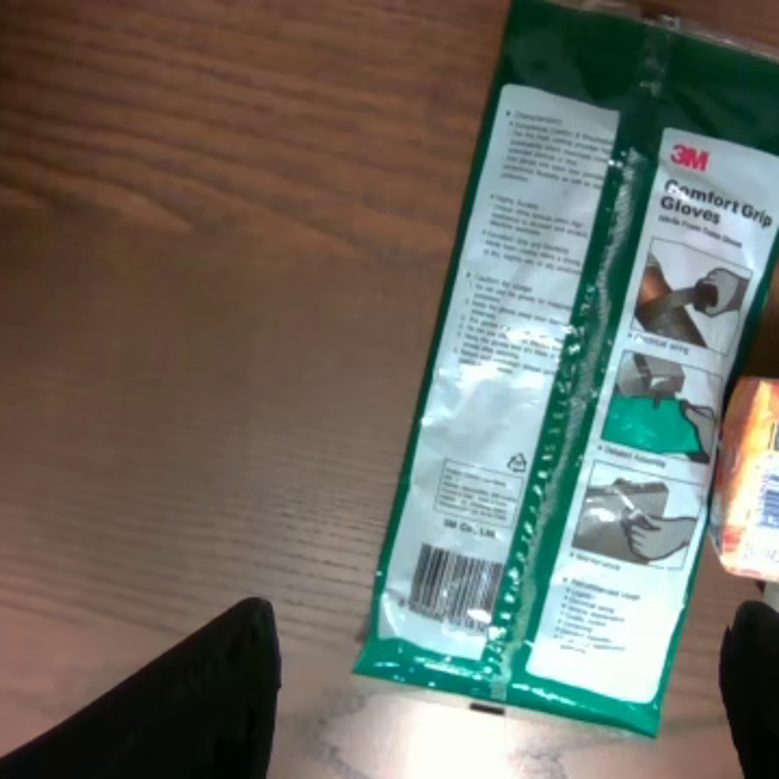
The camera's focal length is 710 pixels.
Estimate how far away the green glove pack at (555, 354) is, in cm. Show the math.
True size: about 12.5 cm
Edge pixels: (438, 326), (724, 395)
Apparent size = sqrt((724 - 438)^2 + (395 - 326)^2) = 294 px
Distance from the camera = focal length * true size / apparent size = 710 * 12.5 / 294 = 30.2 cm
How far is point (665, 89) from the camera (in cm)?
29.2
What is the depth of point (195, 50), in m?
0.291
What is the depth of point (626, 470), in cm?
29.4
